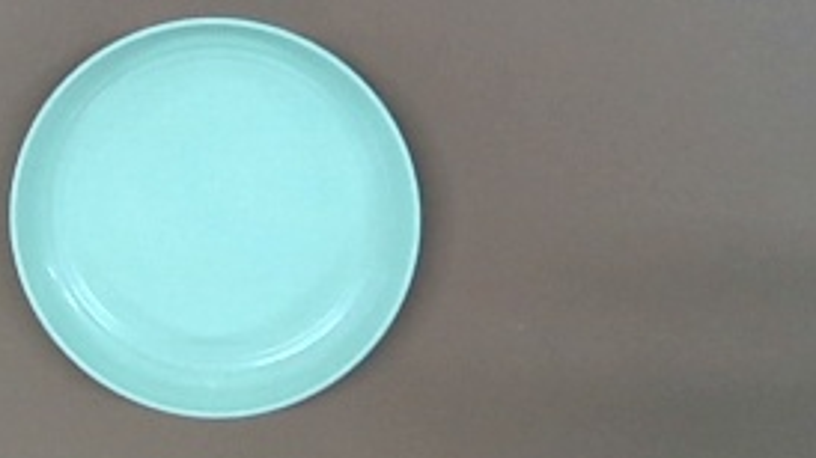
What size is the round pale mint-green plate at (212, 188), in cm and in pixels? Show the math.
Actual span ≈ 19.9 cm
Edges: (71, 74), (359, 362)
Span in pixels = √((359 - 71)² + (362 - 74)²) = 407 px
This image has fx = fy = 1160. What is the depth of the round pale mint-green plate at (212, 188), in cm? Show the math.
Depth = focal length · actual span / span in pixels = 1160 · 19.9 / 407 = 56.7 cm
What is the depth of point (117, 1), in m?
0.565
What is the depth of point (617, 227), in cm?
57.6
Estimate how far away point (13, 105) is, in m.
0.575
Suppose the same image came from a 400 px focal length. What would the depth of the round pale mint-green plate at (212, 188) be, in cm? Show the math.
Depth = focal length · actual span / span in pixels = 400 · 19.9 / 407 = 19.6 cm
